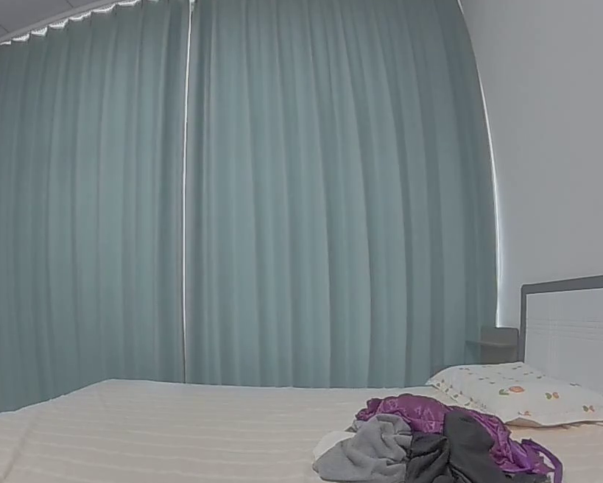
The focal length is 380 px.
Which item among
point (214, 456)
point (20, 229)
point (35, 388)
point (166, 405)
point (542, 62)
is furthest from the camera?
point (20, 229)

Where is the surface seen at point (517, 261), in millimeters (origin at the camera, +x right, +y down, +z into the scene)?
(1055, 55, 1783)

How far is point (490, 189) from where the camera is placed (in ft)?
6.76

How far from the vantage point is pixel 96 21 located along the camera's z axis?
2.36 metres

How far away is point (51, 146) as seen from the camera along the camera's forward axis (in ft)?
7.17

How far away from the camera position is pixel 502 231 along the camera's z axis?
195.8 centimetres

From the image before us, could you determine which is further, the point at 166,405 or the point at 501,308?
the point at 501,308

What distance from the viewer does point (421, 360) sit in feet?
6.31

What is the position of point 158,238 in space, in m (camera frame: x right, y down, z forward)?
(-0.783, -0.038, 2.041)

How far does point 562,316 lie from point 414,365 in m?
0.81

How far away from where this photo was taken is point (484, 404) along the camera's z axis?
1080mm

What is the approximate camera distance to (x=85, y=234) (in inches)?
81.20

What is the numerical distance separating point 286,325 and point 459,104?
1.58 m

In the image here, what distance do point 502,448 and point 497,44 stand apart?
6.594ft

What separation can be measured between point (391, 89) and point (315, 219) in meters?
0.88

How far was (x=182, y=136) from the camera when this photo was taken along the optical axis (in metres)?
2.15

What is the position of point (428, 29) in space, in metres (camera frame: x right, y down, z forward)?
(0.790, -1.307, 2.256)

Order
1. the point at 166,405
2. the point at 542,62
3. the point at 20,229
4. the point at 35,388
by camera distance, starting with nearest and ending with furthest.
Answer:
the point at 166,405 → the point at 542,62 → the point at 35,388 → the point at 20,229

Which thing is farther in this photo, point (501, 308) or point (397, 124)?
point (397, 124)

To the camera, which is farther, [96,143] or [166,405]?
[96,143]

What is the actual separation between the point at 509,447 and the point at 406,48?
7.221 feet

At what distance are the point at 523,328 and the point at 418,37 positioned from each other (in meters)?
1.73

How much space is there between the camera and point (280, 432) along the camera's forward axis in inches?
36.71
